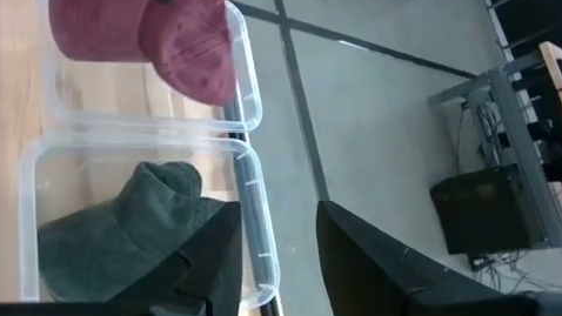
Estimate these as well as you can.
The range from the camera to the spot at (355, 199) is two hundred twenty-four centimetres.
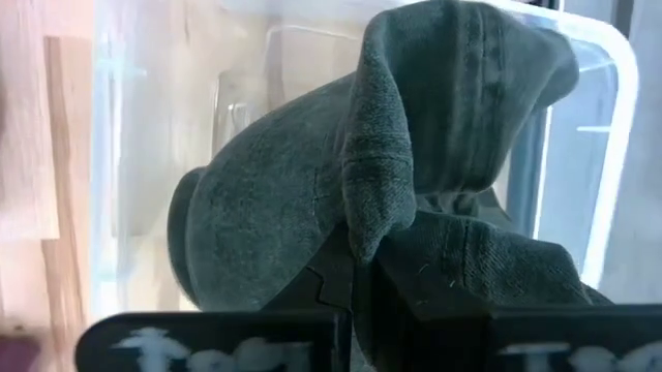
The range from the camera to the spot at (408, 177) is ten centimetres.
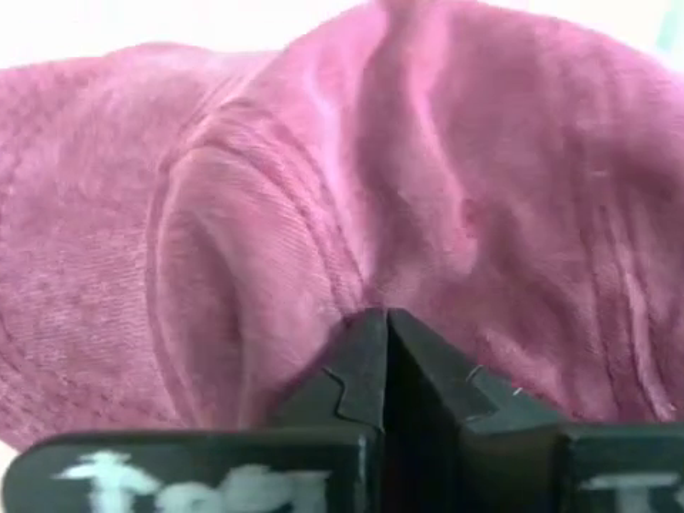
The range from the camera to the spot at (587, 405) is ten centimetres.
